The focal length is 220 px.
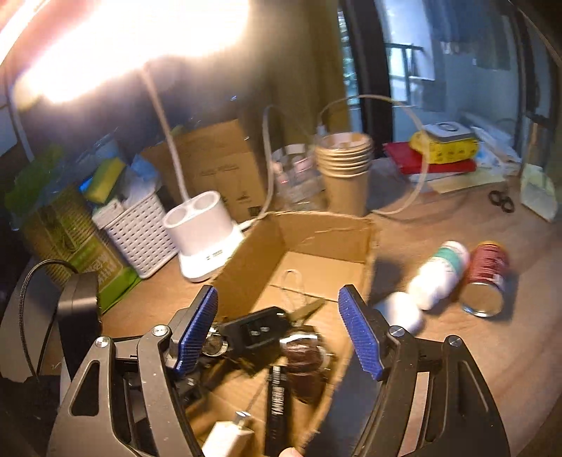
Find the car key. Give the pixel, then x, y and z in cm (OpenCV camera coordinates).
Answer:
[258,328], at (-1.7, 8.7, 17.7)

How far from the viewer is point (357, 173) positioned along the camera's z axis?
242mm

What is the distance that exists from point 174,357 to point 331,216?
0.19 m

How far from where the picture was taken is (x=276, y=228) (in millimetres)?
259

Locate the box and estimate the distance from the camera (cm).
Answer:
(309, 242), 25.6 cm

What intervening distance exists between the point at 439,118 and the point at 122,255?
243.9 centimetres

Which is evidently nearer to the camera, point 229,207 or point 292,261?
point 292,261

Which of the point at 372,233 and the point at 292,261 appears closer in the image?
the point at 372,233

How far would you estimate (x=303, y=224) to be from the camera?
9.54 inches

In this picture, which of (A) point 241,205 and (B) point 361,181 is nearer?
(B) point 361,181

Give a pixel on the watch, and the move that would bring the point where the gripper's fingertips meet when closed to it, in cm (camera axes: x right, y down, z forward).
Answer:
(303, 358), offset (1.6, 4.7, -0.5)

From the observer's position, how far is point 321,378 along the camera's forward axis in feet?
0.39

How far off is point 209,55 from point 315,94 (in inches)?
7.81

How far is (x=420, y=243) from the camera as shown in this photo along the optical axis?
0.24m

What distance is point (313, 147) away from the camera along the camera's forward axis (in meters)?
0.27

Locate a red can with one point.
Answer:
[486,277]

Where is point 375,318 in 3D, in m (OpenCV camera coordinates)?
(0.042, 0.038, 0.081)

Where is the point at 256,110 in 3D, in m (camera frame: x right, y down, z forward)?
(-0.031, -0.177, 0.286)

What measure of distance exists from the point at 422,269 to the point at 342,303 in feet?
0.45

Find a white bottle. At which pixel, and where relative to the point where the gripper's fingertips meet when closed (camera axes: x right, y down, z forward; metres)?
(438, 274), offset (0.154, 0.006, 0.034)

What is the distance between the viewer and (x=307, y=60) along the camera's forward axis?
28.8cm

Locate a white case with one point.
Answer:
(400, 309)

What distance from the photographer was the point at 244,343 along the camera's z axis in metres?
0.17
